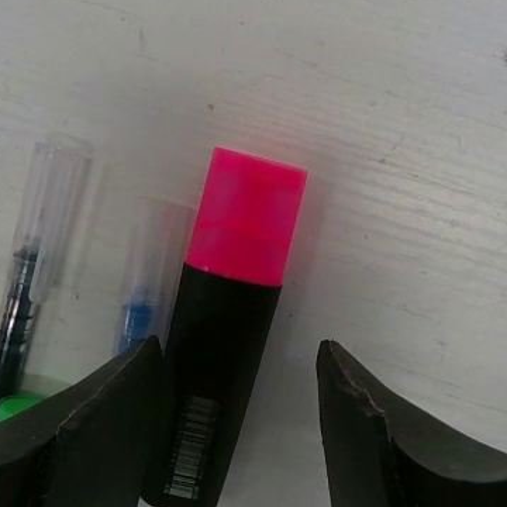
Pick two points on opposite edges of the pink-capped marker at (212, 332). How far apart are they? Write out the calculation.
Real size ≈ 2.6 cm
Edge pixels: (171, 322), (264, 345)
Size in the image = sqrt((264 - 171)^2 + (345 - 322)^2) = 96 px
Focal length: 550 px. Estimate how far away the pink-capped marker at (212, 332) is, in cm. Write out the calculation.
Distance = focal length * real size / size in the image = 550 * 2.6 / 96 = 14.9 cm
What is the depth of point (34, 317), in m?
0.167
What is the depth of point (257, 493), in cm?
17.2
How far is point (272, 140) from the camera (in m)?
0.155
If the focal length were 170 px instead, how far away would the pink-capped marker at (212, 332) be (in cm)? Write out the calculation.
Distance = focal length * real size / size in the image = 170 * 2.6 / 96 = 4.6 cm
